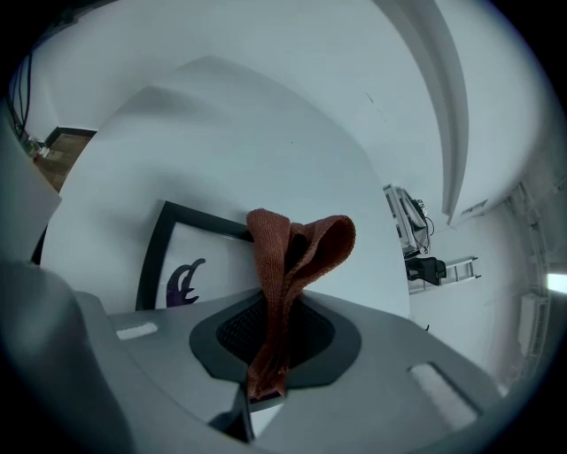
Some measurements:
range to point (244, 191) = 16 centimetres
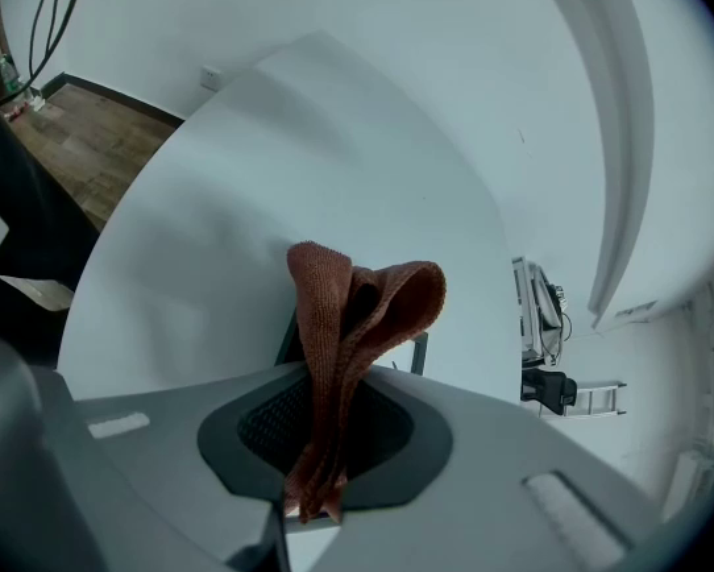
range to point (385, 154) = 26 centimetres
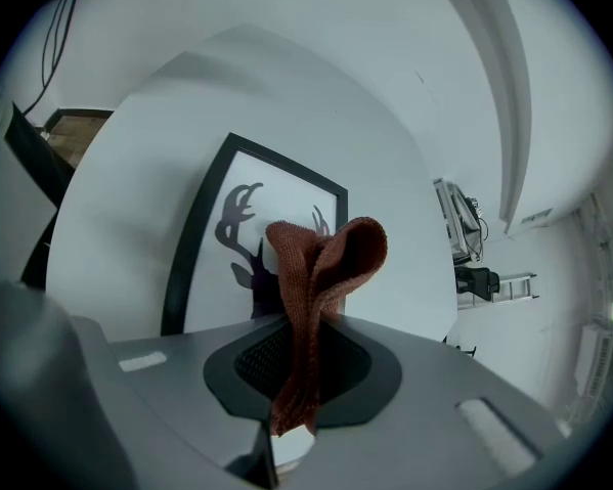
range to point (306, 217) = 15 centimetres
